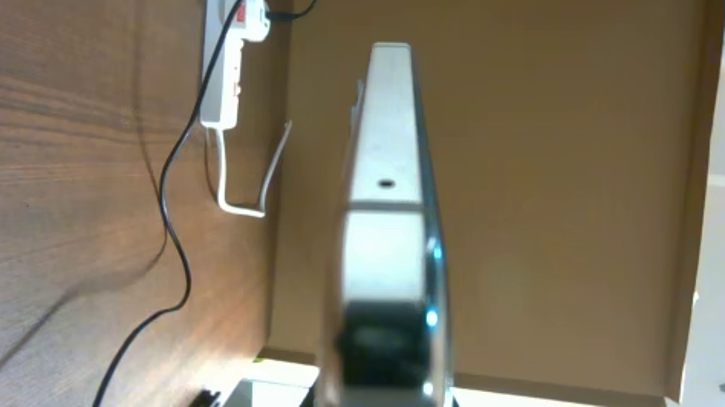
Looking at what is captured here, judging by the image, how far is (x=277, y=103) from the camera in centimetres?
89.4

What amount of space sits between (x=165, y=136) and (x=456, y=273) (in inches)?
24.03

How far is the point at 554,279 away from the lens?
2.982 ft

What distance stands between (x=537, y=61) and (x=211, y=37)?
1.942ft

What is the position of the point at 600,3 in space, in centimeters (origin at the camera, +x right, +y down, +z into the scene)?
(43.1, -36.1, 86.2)

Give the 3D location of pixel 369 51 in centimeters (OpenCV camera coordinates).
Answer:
(1.4, -28.5, 92.6)

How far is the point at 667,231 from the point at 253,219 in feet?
2.412

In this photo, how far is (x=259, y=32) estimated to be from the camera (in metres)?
0.565

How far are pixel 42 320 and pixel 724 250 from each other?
8.884 ft

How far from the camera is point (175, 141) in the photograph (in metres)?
0.503

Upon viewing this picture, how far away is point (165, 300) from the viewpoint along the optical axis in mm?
518

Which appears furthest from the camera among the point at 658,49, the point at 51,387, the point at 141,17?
the point at 658,49

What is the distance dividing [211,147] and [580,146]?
2.115 feet

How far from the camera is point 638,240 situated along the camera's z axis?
88.2 cm

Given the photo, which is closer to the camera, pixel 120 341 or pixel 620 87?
pixel 120 341

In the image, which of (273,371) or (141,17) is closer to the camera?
(141,17)

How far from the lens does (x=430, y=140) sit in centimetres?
91.9

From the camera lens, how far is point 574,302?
90.7cm

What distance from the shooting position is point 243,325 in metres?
0.800

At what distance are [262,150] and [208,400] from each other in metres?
0.378

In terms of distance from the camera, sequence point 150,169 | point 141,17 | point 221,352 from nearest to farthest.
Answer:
point 141,17, point 150,169, point 221,352

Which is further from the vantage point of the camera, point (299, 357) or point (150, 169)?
point (299, 357)

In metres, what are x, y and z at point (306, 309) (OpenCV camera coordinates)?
(-0.106, 0.206, 0.975)
